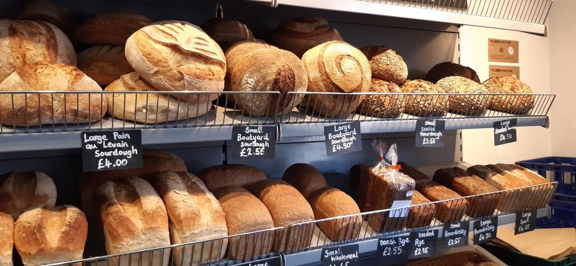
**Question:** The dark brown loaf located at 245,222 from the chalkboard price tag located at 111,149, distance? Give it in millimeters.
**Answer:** 302

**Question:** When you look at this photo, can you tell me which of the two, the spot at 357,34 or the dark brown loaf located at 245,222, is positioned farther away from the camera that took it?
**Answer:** spot at 357,34

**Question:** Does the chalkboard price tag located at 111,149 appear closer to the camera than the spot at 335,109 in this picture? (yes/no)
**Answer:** yes

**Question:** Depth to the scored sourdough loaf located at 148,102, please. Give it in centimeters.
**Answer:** 112.4

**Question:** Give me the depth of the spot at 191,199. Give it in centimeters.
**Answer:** 118.0

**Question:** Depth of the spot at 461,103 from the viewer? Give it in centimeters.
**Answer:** 156.2

